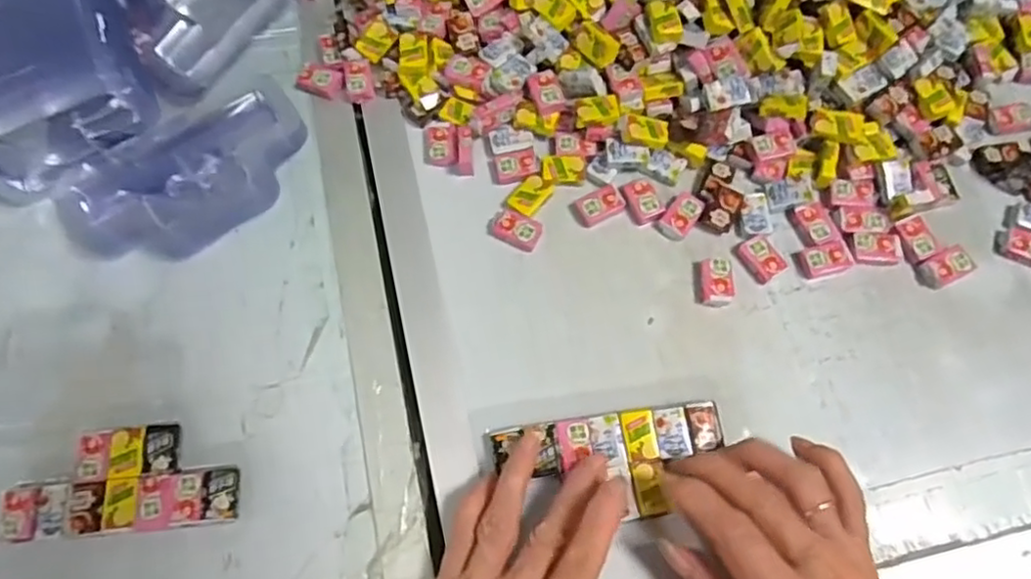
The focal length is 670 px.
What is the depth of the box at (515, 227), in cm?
39.1
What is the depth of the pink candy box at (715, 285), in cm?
37.8
